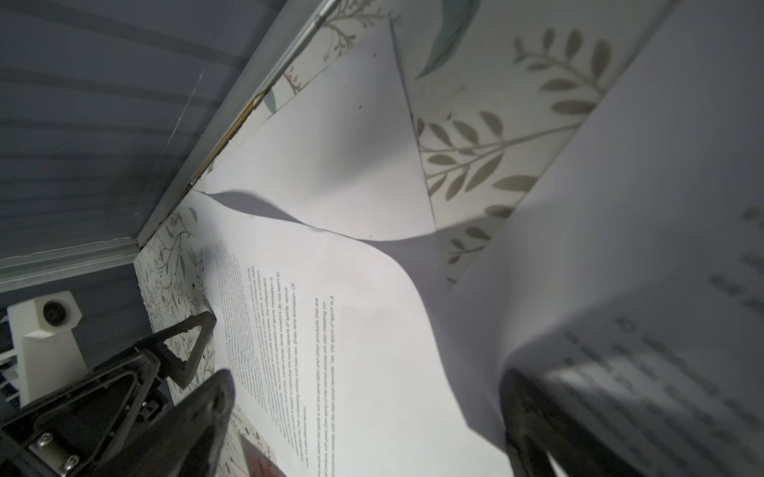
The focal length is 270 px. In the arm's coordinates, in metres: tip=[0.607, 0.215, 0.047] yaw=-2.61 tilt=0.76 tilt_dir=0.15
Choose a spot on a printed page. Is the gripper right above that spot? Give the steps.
Printed page: at (324, 342)
Where the gripper would land: (414, 342)
Error right in the image: about -0.062 m
Error up in the image: about -0.026 m
Image right, in the arm's axes = (cos(yaw), sin(yaw)) = (cos(-2.61), sin(-2.61)) = (-0.862, -0.507)
Image up, in the arm's axes = (-sin(yaw), cos(yaw)) = (0.507, -0.862)
Move = error right * image right + error up * image up = -0.062 * (-0.862, -0.507) + (-0.026) * (0.507, -0.862) = (0.040, 0.054) m
New position = tip + move = (0.607, 0.215) + (0.040, 0.054) = (0.647, 0.269) m
Length of the move = sqrt(0.040^2 + 0.054^2) = 0.067 m
Lined up (within 0.02 m)? 0.067 >= 0.02, so no
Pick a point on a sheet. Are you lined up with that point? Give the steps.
Sheet: at (611, 293)
Where the gripper would land: (414, 342)
Error right in the image: about 0.060 m
Error up in the image: about 0.038 m
Image right, in the arm's axes = (cos(yaw), sin(yaw)) = (cos(-2.61), sin(-2.61)) = (-0.862, -0.507)
Image up, in the arm's axes = (-sin(yaw), cos(yaw)) = (0.507, -0.862)
Move = error right * image right + error up * image up = 0.060 * (-0.862, -0.507) + 0.038 * (0.507, -0.862) = (-0.032, -0.063) m
New position = tip + move = (0.607, 0.215) + (-0.032, -0.063) = (0.575, 0.152) m
Length of the move = sqrt((-0.032)^2 + (-0.063)^2) = 0.071 m
Lined up (within 0.02 m)? 0.071 >= 0.02, so no
